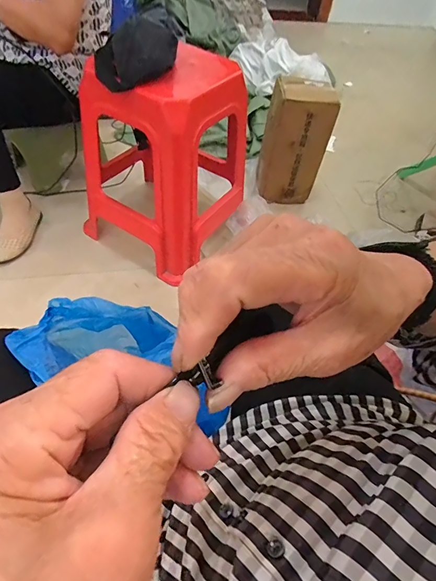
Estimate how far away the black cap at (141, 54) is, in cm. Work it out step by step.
Endpoints: (95, 72), (177, 35)
True size ≈ 19.5 cm
Size in the image = √((177 - 95)² + (72 - 35)²) = 90 px
Focal length ≈ 370 px
Distance from the camera = focal length · true size / size in the image = 370 · 19.5 / 90 = 80.2 cm
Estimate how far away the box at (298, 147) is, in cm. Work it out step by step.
Endpoints: (311, 82), (279, 203)
True size ≈ 41.6 cm
Size in the image = √((311 - 279)² + (203 - 82)²) = 125 px
Distance from the camera = focal length · true size / size in the image = 370 · 41.6 / 125 = 123.1 cm
